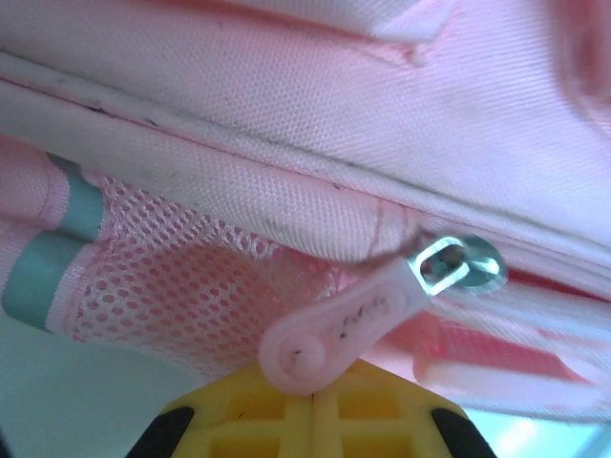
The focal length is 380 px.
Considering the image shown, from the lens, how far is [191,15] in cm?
7.0

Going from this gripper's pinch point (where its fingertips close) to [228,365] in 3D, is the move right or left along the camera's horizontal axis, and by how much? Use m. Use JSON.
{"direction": "left", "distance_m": 0.021}

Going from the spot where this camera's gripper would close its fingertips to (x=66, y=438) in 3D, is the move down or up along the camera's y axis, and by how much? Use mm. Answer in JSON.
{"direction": "down", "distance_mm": 29}

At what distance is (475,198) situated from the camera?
8.2 cm

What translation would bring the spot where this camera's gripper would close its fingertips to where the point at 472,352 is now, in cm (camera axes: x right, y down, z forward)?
(4.2, -0.3, 0.3)

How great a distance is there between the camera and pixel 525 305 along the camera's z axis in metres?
0.088

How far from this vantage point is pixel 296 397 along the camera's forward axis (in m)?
0.067

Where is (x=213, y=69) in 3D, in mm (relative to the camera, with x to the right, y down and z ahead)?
(-17, -30, 70)

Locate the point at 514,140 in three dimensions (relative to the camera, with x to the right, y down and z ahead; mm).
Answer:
(43, -18, 76)

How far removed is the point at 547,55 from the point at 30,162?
112 mm

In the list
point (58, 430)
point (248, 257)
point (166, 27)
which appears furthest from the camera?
point (58, 430)

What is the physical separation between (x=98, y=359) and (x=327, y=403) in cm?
8.9

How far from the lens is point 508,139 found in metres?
0.076

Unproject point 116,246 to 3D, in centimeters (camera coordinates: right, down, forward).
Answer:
(-4.6, 0.4, 9.2)

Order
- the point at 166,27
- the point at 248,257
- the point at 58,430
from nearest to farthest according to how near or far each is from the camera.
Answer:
the point at 166,27, the point at 248,257, the point at 58,430

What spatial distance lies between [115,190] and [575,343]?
0.117 meters

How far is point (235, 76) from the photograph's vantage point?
0.231ft

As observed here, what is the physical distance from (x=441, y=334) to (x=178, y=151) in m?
0.077

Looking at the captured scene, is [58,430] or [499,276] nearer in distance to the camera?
[499,276]

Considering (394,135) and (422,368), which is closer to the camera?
(394,135)

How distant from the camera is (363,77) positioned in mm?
73

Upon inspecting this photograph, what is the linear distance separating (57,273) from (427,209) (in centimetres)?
8.6

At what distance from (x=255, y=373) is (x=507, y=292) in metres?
0.061

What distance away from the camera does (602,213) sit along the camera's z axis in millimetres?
82

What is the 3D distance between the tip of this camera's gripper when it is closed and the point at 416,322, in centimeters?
3.0

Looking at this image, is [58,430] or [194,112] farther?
[58,430]

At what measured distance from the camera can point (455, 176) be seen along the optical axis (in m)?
0.080
